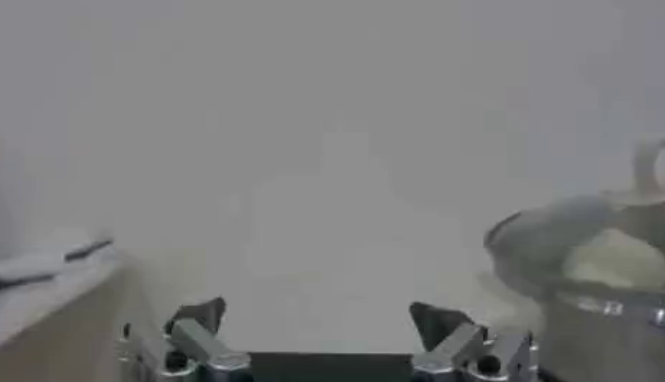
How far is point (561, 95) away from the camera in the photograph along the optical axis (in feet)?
1.51

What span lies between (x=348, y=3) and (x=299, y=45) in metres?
0.06

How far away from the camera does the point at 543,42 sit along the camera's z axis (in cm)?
45.7

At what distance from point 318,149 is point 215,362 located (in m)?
0.33

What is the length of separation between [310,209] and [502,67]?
223 millimetres

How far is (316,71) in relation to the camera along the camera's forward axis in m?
0.45

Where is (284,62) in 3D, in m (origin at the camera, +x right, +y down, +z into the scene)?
(-0.045, -0.119, 0.442)

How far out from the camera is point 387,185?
0.45 metres

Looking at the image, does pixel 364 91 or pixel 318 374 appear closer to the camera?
pixel 318 374

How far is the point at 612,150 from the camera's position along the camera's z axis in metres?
0.46

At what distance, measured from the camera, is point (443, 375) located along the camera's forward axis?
12.8 cm

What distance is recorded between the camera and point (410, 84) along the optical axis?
452 millimetres

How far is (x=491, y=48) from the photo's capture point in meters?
0.46

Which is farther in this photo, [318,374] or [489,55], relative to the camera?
[489,55]

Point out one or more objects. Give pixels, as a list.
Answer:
- steamer [645, 342]

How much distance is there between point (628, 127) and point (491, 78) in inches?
5.34

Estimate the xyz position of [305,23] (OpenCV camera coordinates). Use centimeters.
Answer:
(-2.6, -15.5, 44.3)
